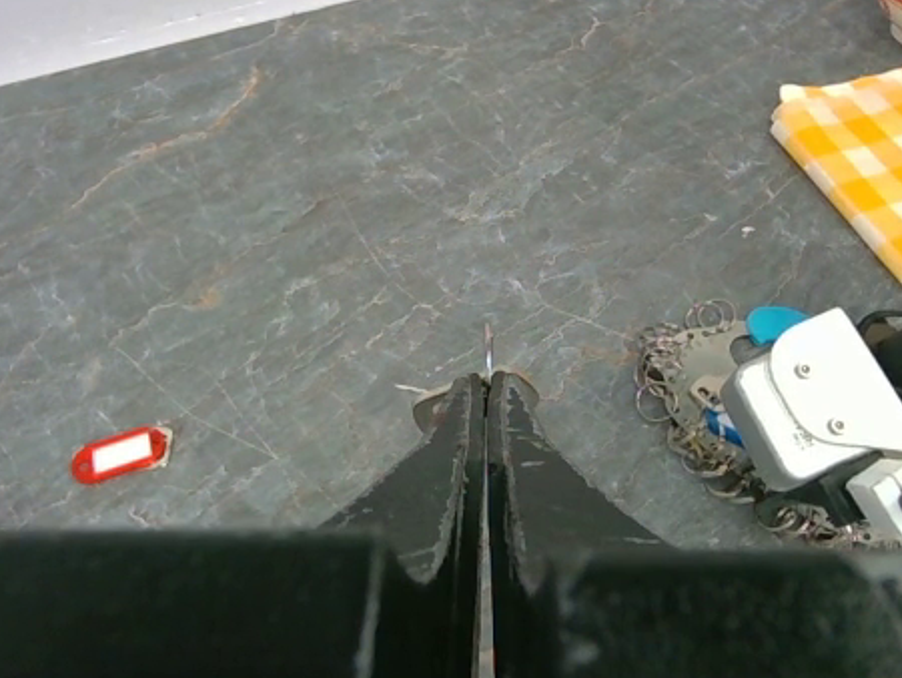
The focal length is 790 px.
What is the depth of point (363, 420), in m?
0.436
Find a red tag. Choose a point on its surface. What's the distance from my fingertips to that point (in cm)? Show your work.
Where the fingertips would meet: pixel (487, 392), depth ≈ 14.9 cm
Red tag: pixel (139, 450), depth ≈ 41.8 cm
Ahead = object depth - fingertip depth = 41.8 - 14.9 = 26.9 cm
Right of the fingertips ≈ -18.9 cm
Down from the fingertips ≈ 6.5 cm
Straight-line distance = sqrt(ahead^2 + right^2 + down^2) = sqrt(26.9^2 + (-18.9)^2 + 6.5^2) = 33.5 cm
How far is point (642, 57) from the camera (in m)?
0.627
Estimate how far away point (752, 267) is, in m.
0.503
